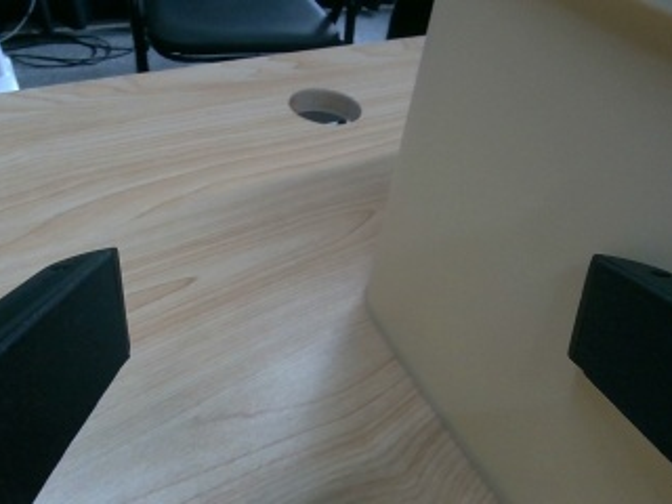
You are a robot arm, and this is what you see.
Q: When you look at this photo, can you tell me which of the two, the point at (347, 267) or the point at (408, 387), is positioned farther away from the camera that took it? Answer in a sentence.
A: The point at (347, 267), it's more distant.
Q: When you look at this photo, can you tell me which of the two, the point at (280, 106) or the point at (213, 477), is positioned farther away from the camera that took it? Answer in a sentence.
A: The point at (280, 106), it's more distant.
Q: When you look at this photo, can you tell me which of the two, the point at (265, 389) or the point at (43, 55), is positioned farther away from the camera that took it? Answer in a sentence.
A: The point at (43, 55), it's more distant.
